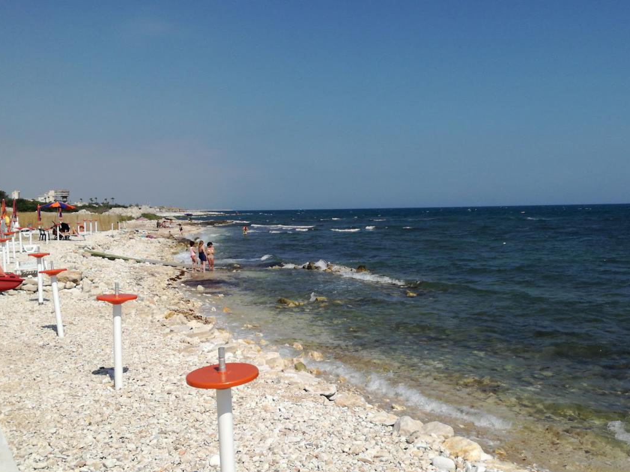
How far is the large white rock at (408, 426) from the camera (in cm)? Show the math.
Opposite edges: (396, 420), (420, 431)
Real span ≈ 33.2 cm
Apparent span = √((420 - 396)² + (431 - 420)²) = 26 px
Focal length ≈ 460 px
Depth = focal length × real span / apparent span = 460 × 33.2 / 26 = 587.4 cm
